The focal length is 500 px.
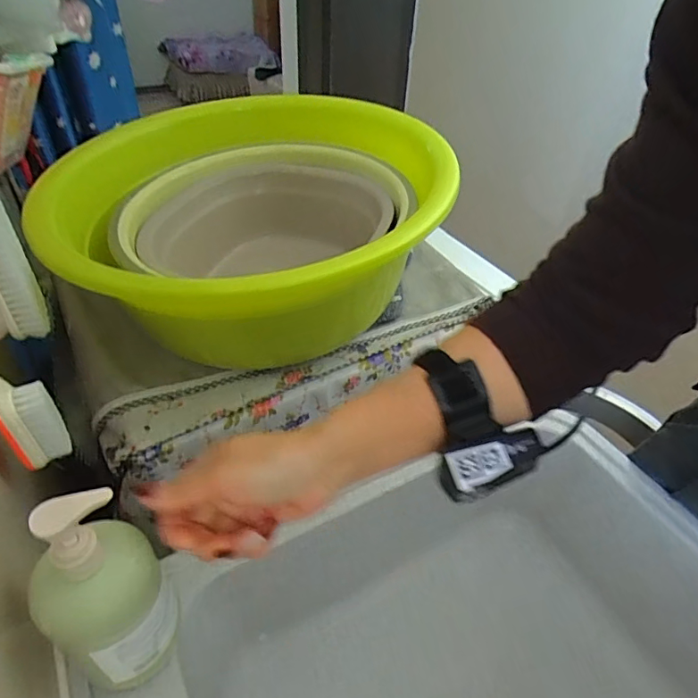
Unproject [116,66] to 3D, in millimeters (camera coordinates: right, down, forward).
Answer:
(-450, -547, 963)

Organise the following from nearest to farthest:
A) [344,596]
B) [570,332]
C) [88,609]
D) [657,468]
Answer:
1. [88,609]
2. [570,332]
3. [657,468]
4. [344,596]

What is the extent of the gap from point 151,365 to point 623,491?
0.535 meters

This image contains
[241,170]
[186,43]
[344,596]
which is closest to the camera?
[344,596]

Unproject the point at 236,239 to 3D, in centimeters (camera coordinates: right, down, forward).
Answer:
(-15.3, -14.9, 67.9)

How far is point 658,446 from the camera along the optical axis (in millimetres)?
503

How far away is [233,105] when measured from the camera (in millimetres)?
652

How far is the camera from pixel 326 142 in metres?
0.651

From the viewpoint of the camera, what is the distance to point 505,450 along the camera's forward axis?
1.065 ft

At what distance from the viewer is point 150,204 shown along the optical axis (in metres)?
0.578

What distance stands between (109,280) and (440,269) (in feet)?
1.442

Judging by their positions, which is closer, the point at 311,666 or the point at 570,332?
the point at 570,332

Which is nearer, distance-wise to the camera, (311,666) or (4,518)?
(4,518)

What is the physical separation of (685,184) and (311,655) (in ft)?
1.793

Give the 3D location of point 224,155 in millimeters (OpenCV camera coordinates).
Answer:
(-160, -248, 638)

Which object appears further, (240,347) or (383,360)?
(383,360)

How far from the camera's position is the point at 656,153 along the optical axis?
0.244 metres

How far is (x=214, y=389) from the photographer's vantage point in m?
0.525

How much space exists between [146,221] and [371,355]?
30.8 centimetres

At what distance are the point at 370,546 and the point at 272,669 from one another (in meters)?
0.163

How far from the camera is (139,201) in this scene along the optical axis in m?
0.567

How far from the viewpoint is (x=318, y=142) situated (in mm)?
646

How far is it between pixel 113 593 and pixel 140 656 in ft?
0.232
